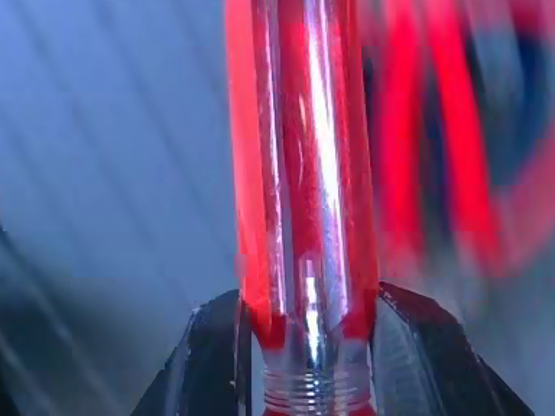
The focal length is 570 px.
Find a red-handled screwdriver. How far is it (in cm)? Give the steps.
Location: (302, 184)
Edge pixels: (242, 277), (376, 267)
Size in the image = √((376 − 242)² + (277 − 267)²) = 134 px
True size ≈ 2.3 cm
Distance = focal length × true size / size in the image = 570 × 2.3 / 134 = 9.8 cm
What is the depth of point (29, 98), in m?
0.245
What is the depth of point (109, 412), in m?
0.305
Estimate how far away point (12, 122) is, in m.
0.248
